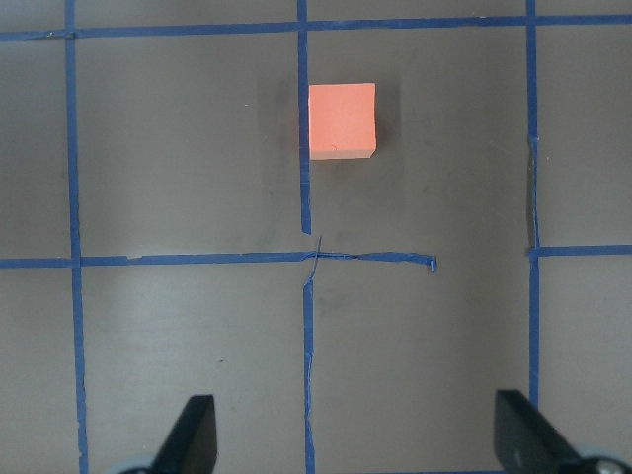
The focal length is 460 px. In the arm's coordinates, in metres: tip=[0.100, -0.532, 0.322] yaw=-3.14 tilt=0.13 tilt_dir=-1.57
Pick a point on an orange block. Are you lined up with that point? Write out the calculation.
Orange block: at (342, 119)
Where the gripper would land: (332, 302)
Gap right in the image ≈ 0.011 m
Gap up in the image ≈ 0.175 m
Image right, in the arm's axes = (cos(yaw), sin(yaw)) = (cos(-3.14), sin(-3.14)) = (-1.000, -0.002)
Image up, in the arm's axes = (-sin(yaw), cos(yaw)) = (0.002, -1.000)
Move = gap right × image right + gap up × image up = 0.011 × (-1.000, -0.002) + 0.175 × (0.002, -1.000) = (-0.011, -0.175) m
Target = tip + move = (0.100, -0.532) + (-0.011, -0.175) = (0.089, -0.707) m
Distance to move = √((-0.011)² + (-0.175)²) = 0.175 m
Lined up (within 0.02 m)? 0.175 ≥ 0.02, so no
